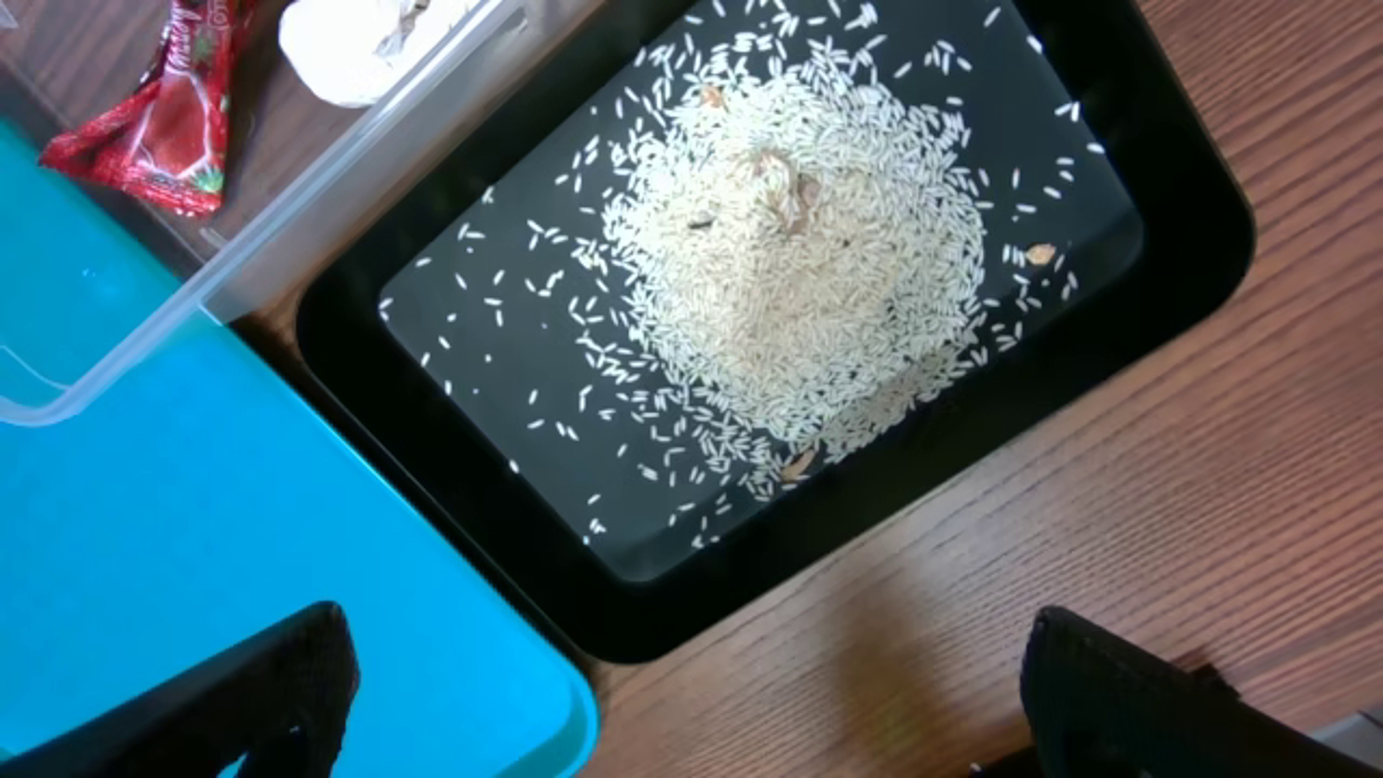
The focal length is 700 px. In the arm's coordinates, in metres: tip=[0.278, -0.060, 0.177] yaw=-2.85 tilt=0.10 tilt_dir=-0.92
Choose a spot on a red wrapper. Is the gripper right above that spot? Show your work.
Red wrapper: at (145, 150)
Spot straight below the gripper: (705, 321)
Gap right in the picture ≈ -0.200 m
Gap up in the picture ≈ 0.062 m
Picture right, in the arm's axes = (cos(yaw), sin(yaw)) = (cos(-2.85), sin(-2.85)) = (-0.958, -0.287)
Picture up, in the arm's axes = (-sin(yaw), cos(yaw)) = (0.287, -0.958)
Move = gap right × picture right + gap up × picture up = -0.200 × (-0.958, -0.287) + 0.062 × (0.287, -0.958) = (0.209, -0.002) m
Target = tip + move = (0.278, -0.060) + (0.209, -0.002) = (0.487, -0.062) m
Length of the move = √(0.209² + (-0.002)²) = 0.209 m
Lined up (within 0.02 m)? 0.209 ≥ 0.02, so no
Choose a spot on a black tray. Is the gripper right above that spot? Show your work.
Black tray: at (627, 606)
Spot straight below the gripper: (705, 321)
Gap right in the picture ≈ -0.031 m
Gap up in the picture ≈ -0.125 m
Picture right, in the arm's axes = (cos(yaw), sin(yaw)) = (cos(-2.85), sin(-2.85)) = (-0.958, -0.287)
Picture up, in the arm's axes = (-sin(yaw), cos(yaw)) = (0.287, -0.958)
Move = gap right × picture right + gap up × picture up = -0.031 × (-0.958, -0.287) + (-0.125) × (0.287, -0.958) = (-0.006, 0.129) m
Target = tip + move = (0.278, -0.060) + (-0.006, 0.129) = (0.272, 0.069) m
Length of the move = √((-0.006)² + 0.129²) = 0.129 m
Lined up (within 0.02 m)? 0.129 ≥ 0.02, so no
